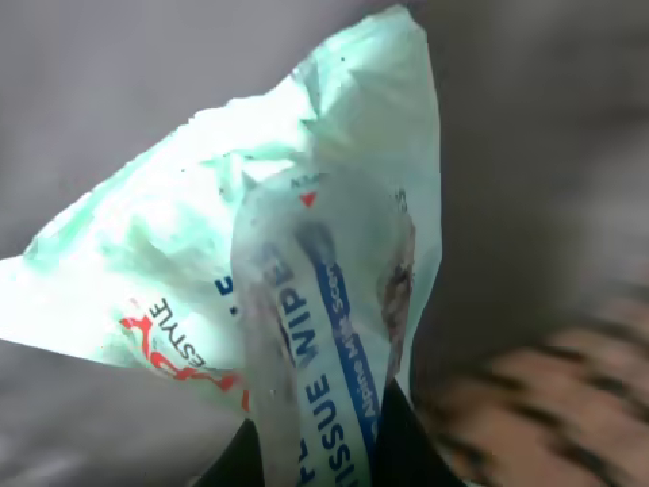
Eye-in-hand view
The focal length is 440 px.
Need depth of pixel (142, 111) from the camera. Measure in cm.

15.8

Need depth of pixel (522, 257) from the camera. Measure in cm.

21.6

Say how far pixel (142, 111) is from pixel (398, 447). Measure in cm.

14.4

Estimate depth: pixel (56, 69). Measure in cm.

14.8

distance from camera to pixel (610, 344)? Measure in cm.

20.6

